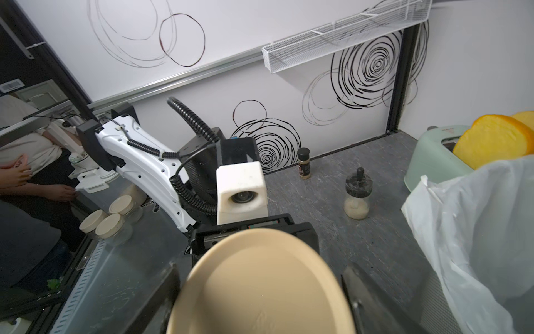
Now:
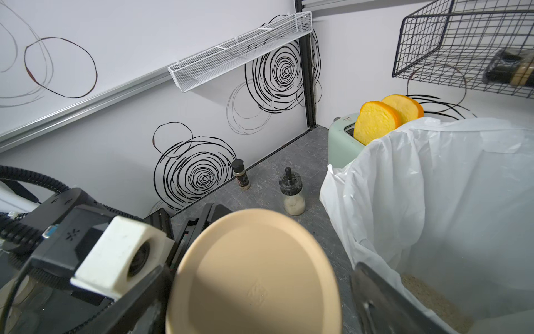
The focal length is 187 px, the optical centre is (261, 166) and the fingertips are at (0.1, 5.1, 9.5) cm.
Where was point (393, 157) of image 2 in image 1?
[519, 187]
